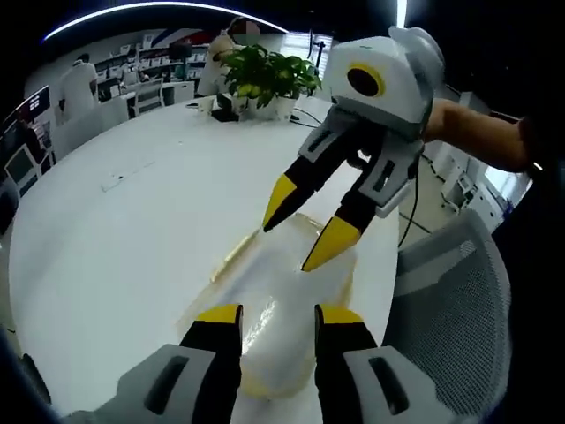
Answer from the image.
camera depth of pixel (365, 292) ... 232mm.
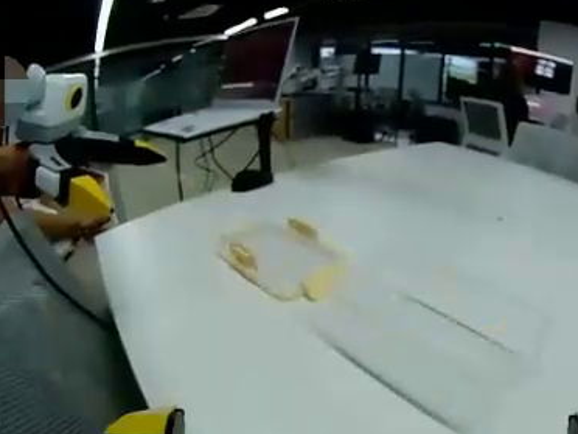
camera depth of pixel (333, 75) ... 5034mm.
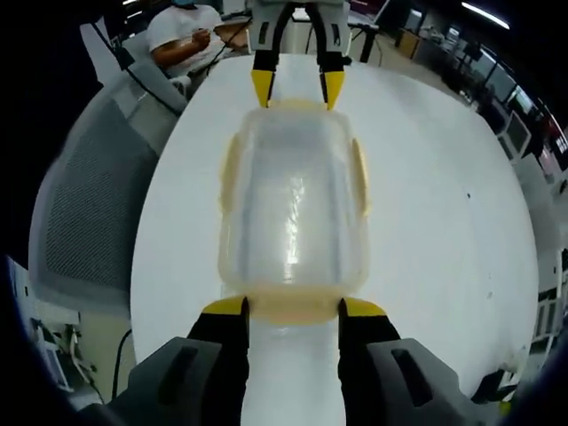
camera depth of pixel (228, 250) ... 197mm.
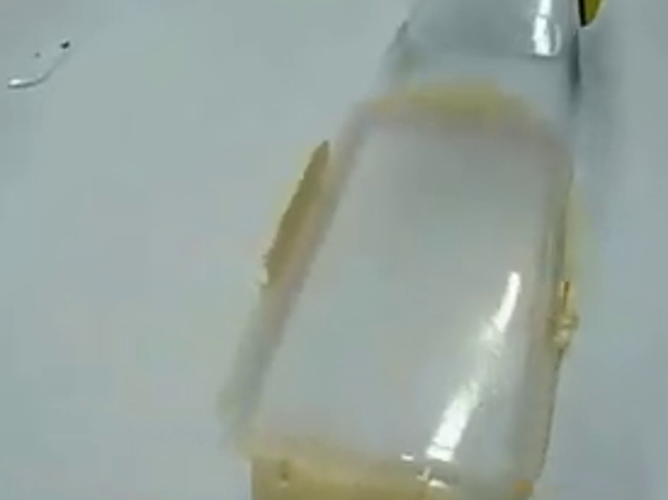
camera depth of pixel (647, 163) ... 210mm.
